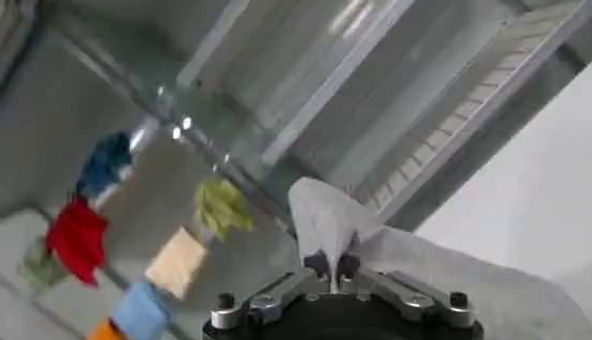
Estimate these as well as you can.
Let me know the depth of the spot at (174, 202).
Looks like 1501 mm.
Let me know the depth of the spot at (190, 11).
Looks like 1343 mm.
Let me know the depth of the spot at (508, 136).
Looks like 1260 mm.
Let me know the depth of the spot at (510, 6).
Looks like 1182 mm.
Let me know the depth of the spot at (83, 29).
Looks like 910 mm.
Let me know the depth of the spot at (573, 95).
Looks like 530 mm.
